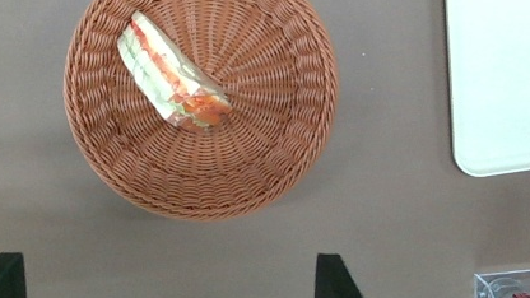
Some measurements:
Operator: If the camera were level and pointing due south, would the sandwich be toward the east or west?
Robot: east
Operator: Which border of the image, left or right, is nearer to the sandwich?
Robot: left
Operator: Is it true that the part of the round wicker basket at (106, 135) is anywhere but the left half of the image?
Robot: no
